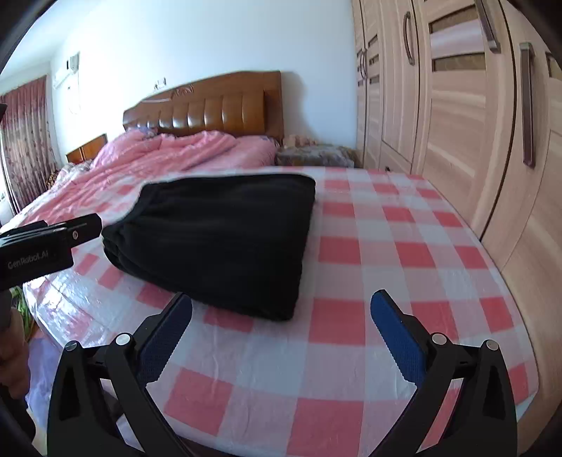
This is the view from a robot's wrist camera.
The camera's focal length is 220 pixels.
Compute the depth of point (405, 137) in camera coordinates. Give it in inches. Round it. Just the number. 25
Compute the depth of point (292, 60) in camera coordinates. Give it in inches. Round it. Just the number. 53
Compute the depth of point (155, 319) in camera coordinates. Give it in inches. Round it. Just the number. 3
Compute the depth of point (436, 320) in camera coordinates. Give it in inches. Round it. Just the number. 7
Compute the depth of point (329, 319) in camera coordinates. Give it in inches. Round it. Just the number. 8
